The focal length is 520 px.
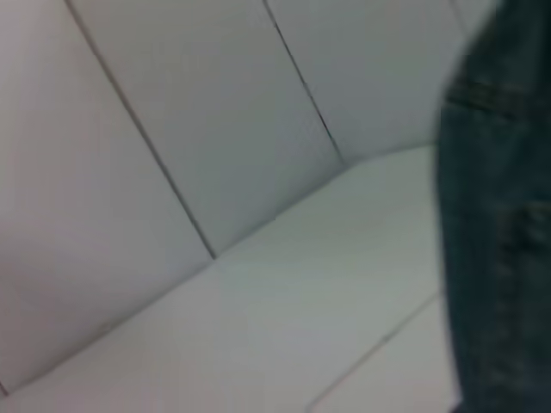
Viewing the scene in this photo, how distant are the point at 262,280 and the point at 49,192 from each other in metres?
0.360

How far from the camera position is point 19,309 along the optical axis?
79.4 centimetres

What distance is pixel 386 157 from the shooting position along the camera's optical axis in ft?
3.432

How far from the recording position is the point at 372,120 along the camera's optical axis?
1024 millimetres

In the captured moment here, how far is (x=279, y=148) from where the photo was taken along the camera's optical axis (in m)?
1.038

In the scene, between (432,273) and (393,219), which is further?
(393,219)

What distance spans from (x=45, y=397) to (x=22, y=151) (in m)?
0.362

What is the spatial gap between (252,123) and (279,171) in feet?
0.353

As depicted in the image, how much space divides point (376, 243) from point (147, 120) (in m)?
0.464

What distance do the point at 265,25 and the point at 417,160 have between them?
1.305ft

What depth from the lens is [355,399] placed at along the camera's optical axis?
1.236ft

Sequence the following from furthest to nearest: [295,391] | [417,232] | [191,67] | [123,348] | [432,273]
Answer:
[191,67] > [123,348] > [417,232] > [432,273] > [295,391]

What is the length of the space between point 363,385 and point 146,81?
2.228 feet

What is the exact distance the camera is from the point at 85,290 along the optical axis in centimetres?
83.8

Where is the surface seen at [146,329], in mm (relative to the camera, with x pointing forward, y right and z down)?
(811, -189, 186)

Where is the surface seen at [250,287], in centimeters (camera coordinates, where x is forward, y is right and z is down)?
(73.8, -2.7, 11.0)

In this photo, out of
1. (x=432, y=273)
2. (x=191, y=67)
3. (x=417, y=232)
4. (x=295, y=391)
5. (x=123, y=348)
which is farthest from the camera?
(x=191, y=67)

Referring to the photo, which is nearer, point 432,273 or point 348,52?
point 432,273

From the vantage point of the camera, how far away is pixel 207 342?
24.69 inches

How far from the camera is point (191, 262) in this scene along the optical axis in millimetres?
926

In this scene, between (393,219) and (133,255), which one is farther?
(133,255)

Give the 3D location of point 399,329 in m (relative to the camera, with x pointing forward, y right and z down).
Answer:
(0.437, 0.107, 0.099)

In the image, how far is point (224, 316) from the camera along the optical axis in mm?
686
